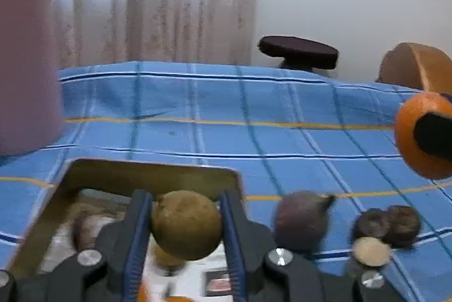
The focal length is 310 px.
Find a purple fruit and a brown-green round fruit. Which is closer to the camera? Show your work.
Purple fruit: pixel (303, 220), depth ≈ 21.2 cm
Brown-green round fruit: pixel (187, 223), depth ≈ 10.2 cm
Compare the depths: 10.2 < 21.2
Closer: brown-green round fruit
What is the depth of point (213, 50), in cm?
213.4
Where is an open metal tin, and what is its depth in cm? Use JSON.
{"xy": [144, 175], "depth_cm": 26.2}
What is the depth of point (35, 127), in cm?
34.5
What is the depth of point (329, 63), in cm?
198.3
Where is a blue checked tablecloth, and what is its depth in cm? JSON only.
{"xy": [245, 109], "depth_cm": 44.3}
